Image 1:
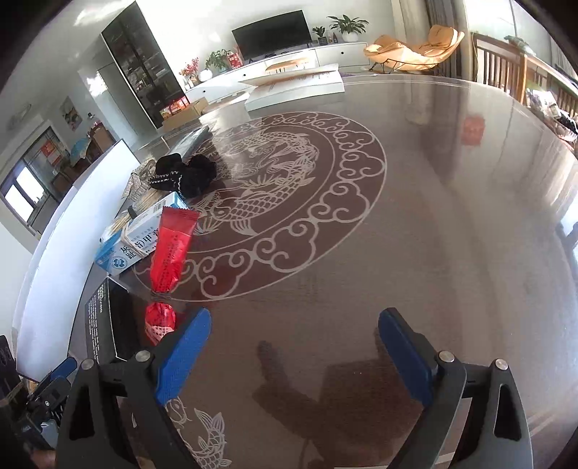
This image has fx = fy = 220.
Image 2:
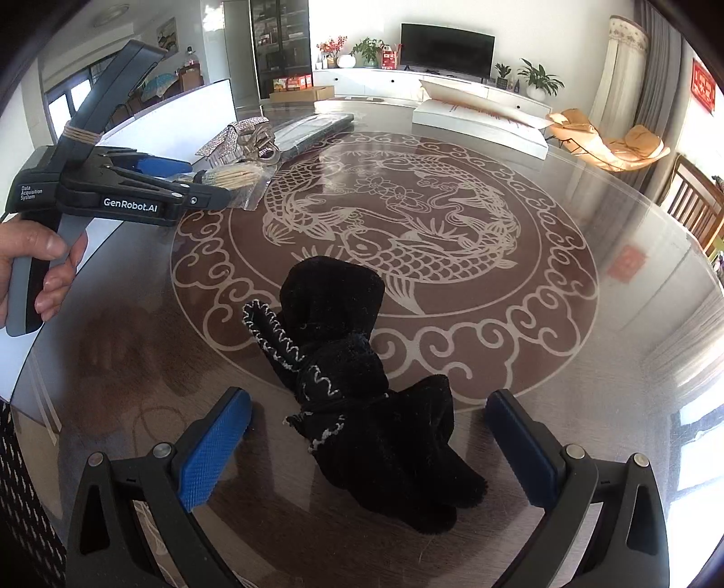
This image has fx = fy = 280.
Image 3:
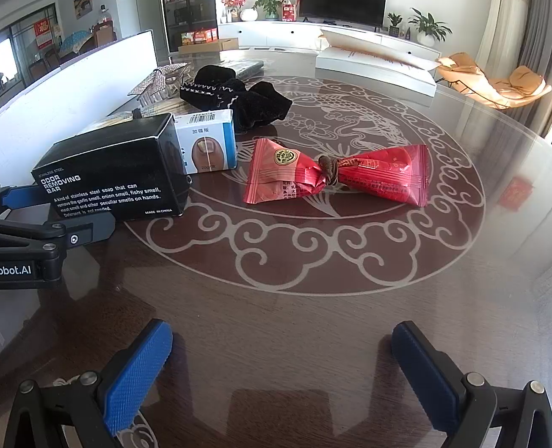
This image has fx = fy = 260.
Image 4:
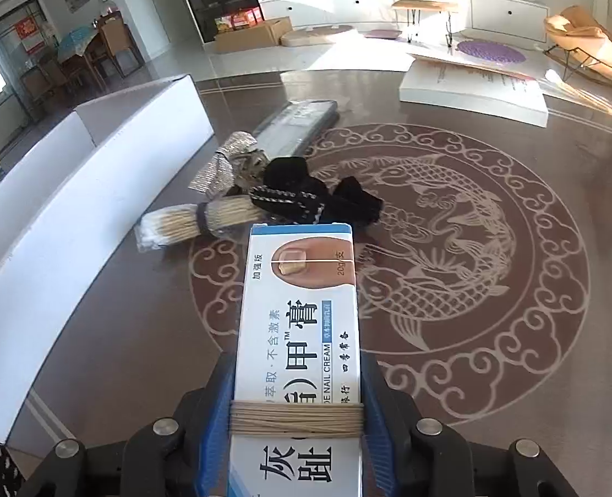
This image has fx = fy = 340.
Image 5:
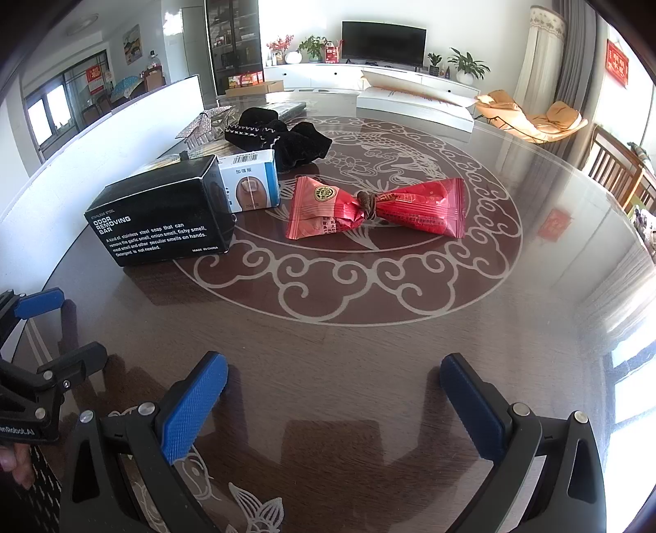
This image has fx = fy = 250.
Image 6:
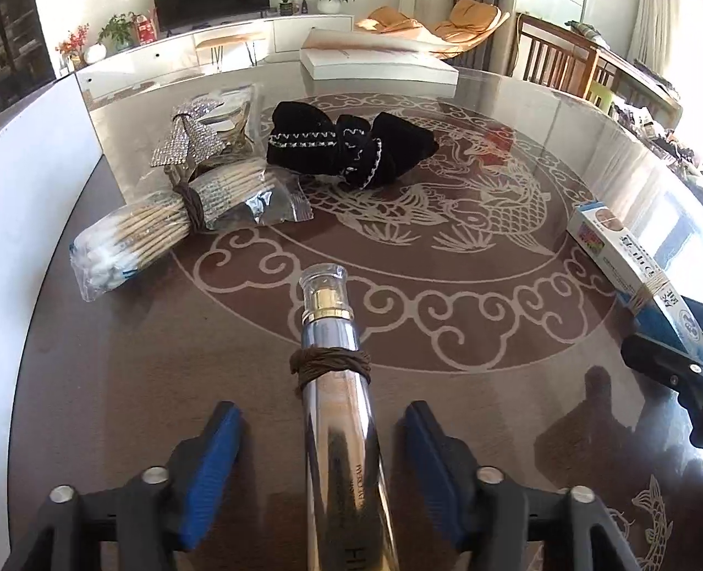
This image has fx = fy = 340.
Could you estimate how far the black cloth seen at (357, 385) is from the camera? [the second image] Estimated at 8.5 cm.
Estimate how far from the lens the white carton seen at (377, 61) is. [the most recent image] About 38.6 cm from the camera.
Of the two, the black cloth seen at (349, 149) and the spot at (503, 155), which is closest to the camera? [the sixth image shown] The black cloth seen at (349, 149) is nearer.
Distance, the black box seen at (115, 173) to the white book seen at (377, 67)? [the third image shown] Looks like 41.1 cm.
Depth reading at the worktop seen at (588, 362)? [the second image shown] The camera is 12.3 cm from the worktop seen at (588, 362).
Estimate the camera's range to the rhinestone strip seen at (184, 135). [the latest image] The depth is 16.9 cm.
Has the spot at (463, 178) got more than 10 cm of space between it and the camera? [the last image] Yes
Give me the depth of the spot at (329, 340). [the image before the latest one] I'd say 12.4 cm.
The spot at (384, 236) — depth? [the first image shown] The depth is 16.0 cm.
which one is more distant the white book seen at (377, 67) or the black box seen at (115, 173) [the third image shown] I think the white book.
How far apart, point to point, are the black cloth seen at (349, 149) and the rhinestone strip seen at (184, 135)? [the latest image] About 9.9 cm, straight-line.
